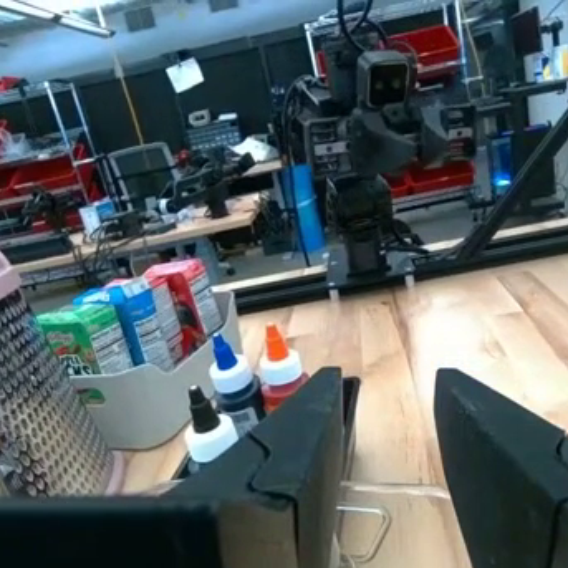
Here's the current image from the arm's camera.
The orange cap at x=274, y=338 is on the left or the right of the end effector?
left
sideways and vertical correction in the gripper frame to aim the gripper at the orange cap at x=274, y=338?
left by 5.7 centimeters; down by 9.1 centimeters
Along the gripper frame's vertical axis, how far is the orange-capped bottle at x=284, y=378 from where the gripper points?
down by 11.5 centimeters
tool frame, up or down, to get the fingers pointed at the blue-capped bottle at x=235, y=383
down
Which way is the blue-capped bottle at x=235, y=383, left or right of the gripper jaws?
left
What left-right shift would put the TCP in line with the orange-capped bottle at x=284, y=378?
left by 5.0 centimeters
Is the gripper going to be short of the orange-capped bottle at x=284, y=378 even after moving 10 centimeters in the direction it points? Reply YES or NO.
YES
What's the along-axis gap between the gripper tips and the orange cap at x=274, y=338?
~23.8 centimeters
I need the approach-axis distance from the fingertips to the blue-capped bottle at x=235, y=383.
~23.2 centimeters
